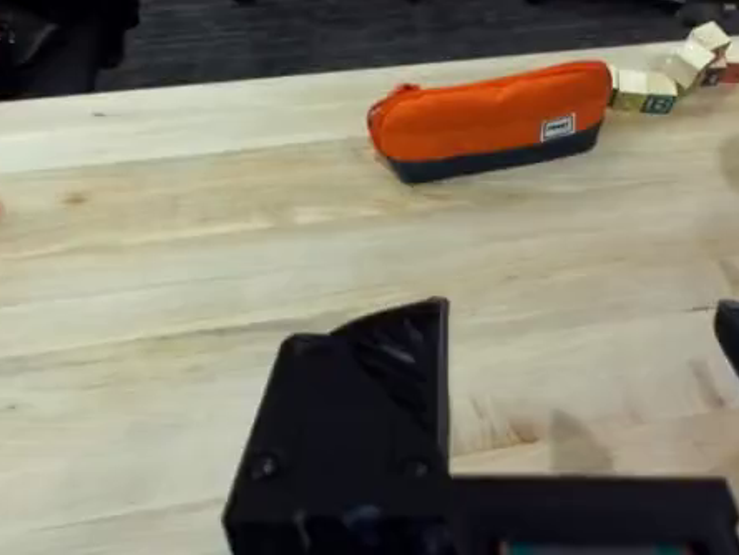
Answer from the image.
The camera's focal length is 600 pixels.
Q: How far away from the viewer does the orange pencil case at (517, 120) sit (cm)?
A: 55.2 cm.
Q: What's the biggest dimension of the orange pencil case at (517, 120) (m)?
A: 0.227 m.
